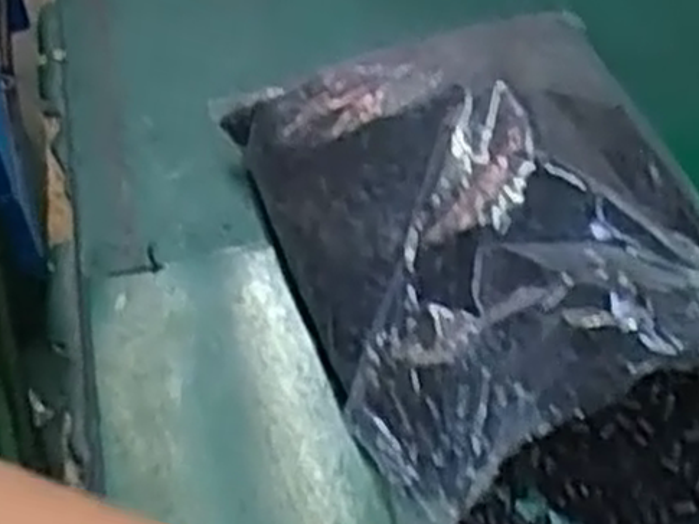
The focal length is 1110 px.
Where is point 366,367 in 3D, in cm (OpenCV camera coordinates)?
(0.7, 4.2, 44.7)

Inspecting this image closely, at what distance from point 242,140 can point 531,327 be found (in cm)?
24.1

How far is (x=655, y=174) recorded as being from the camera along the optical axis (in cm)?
50.9

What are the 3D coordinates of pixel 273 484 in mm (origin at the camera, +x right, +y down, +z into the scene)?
(-32, 94, 476)

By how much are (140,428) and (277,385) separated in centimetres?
6.3

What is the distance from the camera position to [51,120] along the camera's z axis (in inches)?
26.33

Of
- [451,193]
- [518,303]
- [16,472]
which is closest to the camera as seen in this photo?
[16,472]

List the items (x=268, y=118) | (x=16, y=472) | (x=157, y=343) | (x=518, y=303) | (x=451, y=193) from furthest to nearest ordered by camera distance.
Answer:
(x=268, y=118)
(x=157, y=343)
(x=451, y=193)
(x=518, y=303)
(x=16, y=472)

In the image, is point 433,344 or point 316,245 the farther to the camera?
point 316,245

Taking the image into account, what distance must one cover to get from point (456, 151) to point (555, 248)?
7.3 centimetres

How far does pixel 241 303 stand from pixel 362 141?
99mm

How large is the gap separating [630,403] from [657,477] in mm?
36

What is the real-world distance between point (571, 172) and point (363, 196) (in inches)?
3.80

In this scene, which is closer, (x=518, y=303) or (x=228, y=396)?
(x=518, y=303)

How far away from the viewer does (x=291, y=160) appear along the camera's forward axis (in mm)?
555

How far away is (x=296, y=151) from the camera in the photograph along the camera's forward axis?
1.821 ft

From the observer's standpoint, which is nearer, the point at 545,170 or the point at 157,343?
the point at 545,170

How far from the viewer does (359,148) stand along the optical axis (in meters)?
0.530

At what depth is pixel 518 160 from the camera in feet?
1.539

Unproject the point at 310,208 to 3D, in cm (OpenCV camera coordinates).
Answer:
(-1.8, -2.6, 52.8)

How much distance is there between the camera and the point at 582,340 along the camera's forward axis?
16.16 inches

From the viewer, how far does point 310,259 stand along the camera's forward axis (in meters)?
0.523

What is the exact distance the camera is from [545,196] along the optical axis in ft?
1.502
